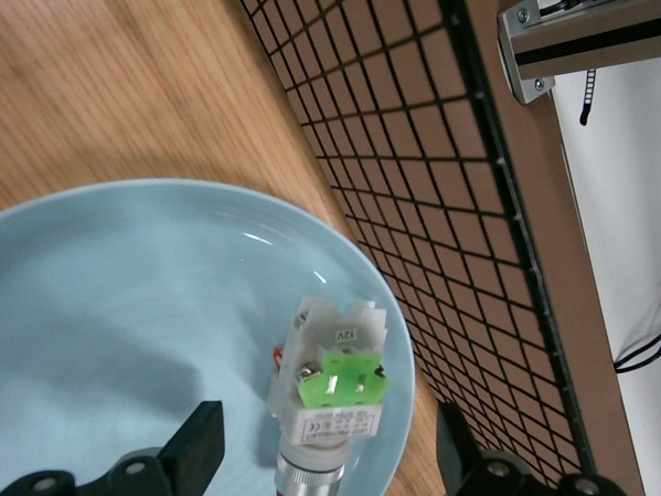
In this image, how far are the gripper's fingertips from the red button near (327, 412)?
That's about 16 millimetres.

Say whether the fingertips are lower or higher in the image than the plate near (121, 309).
The fingertips are lower in the image.

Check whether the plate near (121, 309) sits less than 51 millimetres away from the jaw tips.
No

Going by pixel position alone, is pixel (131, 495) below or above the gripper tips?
Pixel (131, 495) appears below the gripper tips in the camera image.

